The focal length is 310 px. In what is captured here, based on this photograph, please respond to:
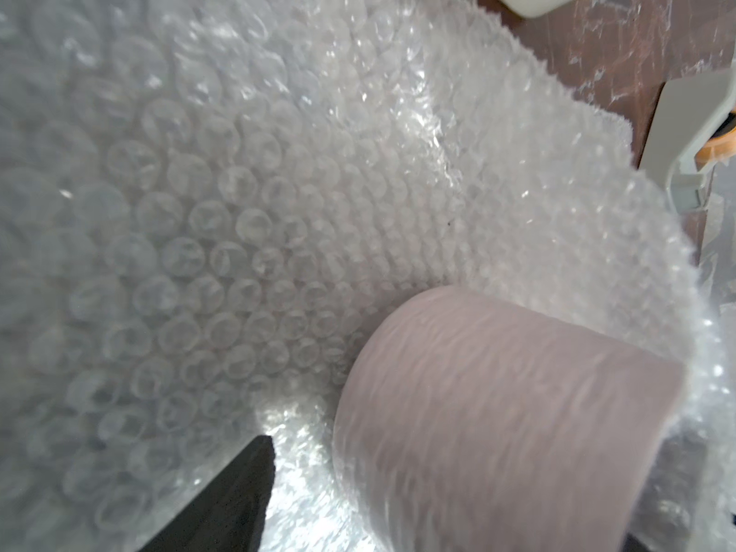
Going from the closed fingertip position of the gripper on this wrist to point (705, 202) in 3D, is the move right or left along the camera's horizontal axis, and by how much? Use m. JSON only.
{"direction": "right", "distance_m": 0.280}

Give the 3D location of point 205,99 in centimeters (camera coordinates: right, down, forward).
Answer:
(-4.4, -4.6, 8.8)

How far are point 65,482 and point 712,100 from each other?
43.2 cm

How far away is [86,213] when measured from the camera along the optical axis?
8.0 cm

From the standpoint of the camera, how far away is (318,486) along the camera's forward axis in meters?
0.12

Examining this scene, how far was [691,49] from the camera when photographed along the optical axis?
297 millimetres

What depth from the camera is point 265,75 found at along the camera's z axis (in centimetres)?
9.4

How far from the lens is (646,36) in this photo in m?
0.24

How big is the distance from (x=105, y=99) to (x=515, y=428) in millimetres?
122

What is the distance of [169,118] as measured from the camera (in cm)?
8.5

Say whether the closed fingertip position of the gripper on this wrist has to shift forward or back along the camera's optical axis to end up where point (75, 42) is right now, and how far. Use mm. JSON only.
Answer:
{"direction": "back", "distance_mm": 20}

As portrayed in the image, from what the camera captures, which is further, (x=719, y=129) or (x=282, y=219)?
(x=719, y=129)

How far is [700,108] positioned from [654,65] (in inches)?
2.05

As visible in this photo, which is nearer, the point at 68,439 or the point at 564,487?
the point at 564,487

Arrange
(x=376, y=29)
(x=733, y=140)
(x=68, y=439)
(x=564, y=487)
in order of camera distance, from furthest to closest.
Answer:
1. (x=733, y=140)
2. (x=376, y=29)
3. (x=68, y=439)
4. (x=564, y=487)

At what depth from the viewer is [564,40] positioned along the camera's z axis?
6.91 inches

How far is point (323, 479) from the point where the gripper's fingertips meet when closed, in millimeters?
45

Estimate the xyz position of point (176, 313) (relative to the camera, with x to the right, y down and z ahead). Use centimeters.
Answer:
(-5.3, 1.0, 9.2)

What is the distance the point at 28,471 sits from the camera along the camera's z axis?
3.19 inches

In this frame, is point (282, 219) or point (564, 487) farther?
point (282, 219)

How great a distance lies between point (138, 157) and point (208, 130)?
0.02 meters

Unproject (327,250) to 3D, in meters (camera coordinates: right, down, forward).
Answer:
(-0.014, -0.008, 0.111)

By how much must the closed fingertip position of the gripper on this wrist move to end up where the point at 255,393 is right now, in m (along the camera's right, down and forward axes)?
(-0.044, -0.013, 0.010)

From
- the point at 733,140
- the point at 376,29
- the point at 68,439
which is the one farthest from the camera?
the point at 733,140

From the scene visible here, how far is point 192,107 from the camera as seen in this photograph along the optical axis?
8.7 centimetres

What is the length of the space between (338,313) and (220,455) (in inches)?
2.19
